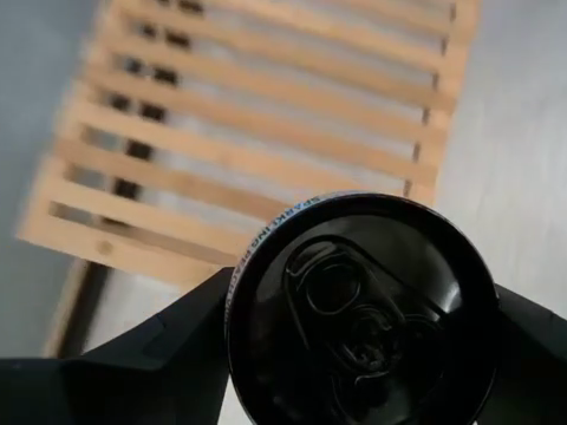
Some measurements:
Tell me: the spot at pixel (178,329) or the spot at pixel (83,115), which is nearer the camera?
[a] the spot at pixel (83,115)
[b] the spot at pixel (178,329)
b
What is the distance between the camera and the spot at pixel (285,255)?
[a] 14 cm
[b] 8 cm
b
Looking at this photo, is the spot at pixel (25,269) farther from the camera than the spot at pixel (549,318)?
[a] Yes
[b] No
a
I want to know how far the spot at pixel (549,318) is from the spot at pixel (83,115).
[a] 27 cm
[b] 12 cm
a
